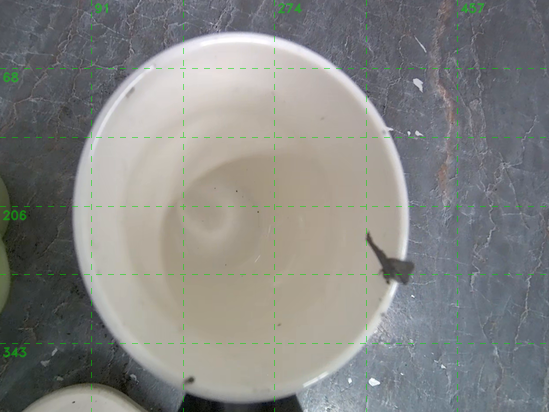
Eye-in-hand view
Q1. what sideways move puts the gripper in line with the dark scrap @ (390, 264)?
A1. Right by 3.8 cm.

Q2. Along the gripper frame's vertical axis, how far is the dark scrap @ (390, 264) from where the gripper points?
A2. Up by 4.4 cm.

